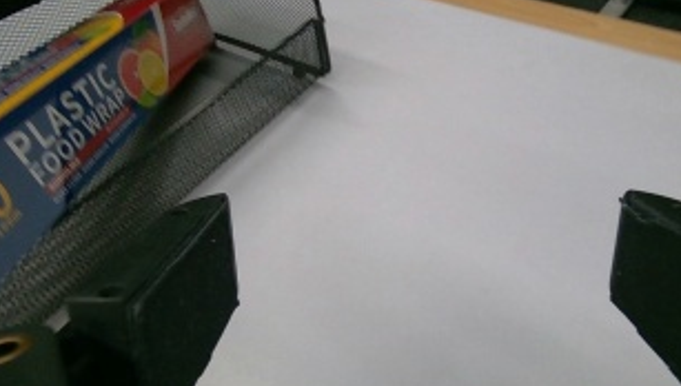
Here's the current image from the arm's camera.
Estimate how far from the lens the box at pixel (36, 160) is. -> Approx. 24.6 cm.
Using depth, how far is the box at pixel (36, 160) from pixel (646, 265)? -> Approx. 26.1 cm.
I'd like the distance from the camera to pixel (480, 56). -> Approx. 38.2 cm.
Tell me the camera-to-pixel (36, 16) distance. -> Approx. 52.6 cm.
